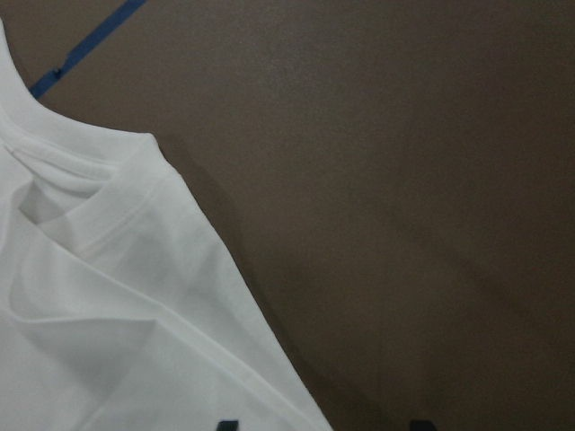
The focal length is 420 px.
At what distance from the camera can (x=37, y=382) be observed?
190mm

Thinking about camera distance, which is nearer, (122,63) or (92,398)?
(92,398)

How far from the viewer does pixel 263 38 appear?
0.703 ft

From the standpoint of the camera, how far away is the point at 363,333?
172 millimetres

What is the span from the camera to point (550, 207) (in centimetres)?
16.9

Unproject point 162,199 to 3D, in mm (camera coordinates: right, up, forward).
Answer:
(-61, 7, 199)

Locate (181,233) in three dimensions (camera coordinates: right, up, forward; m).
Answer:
(-0.049, -0.009, 0.192)

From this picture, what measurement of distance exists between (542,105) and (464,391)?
4.87 inches

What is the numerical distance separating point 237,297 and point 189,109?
0.101m

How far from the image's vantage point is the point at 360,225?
0.600 feet

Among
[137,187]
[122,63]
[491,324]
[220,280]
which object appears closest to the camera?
[491,324]

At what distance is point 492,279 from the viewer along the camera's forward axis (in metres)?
0.167

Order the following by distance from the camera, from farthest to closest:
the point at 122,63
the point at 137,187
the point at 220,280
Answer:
the point at 122,63
the point at 137,187
the point at 220,280

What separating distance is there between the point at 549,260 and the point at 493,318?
32 mm

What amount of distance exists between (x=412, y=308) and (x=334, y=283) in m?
0.034

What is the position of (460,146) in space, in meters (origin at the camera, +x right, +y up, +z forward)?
(0.075, 0.030, 0.182)

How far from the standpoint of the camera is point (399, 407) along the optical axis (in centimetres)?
16.3

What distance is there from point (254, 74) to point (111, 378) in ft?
0.519

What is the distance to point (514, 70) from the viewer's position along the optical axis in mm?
184

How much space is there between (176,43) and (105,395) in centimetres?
17.8

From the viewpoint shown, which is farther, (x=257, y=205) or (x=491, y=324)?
(x=257, y=205)

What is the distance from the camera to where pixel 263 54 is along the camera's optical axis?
21.2cm

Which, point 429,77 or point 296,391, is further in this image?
point 429,77
